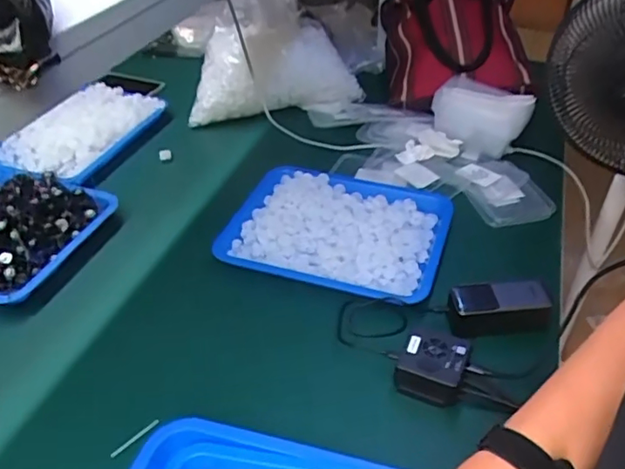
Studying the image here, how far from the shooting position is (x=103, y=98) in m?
1.06

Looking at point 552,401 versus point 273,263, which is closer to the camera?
point 552,401

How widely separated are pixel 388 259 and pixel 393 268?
1.8cm

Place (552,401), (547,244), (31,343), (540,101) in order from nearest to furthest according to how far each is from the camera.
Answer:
(552,401), (31,343), (547,244), (540,101)

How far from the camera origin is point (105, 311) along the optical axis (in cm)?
85.6

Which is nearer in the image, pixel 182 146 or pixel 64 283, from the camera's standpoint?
pixel 64 283

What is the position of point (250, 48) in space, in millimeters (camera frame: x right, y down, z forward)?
(-109, -328, 997)

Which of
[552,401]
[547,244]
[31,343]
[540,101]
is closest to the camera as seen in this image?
[552,401]

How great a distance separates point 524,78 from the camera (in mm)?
1098

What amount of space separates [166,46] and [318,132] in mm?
313

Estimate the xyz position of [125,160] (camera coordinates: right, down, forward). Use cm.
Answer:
(-31.6, -12.5, 97.2)

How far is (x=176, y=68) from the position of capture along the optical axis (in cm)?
100.1

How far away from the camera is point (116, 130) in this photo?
41.01 inches

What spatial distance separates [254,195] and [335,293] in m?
0.25

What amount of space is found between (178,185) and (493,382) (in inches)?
24.93

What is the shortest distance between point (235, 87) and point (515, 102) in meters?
0.52

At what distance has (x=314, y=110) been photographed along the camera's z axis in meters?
1.14

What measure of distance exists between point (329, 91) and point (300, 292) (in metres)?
0.51

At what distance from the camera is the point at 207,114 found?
1085mm

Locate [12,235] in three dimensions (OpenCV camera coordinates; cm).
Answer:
(-42.4, 0.2, 81.8)

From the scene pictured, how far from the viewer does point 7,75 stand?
38.3 cm

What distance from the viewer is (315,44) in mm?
1104

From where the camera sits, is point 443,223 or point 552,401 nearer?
point 552,401
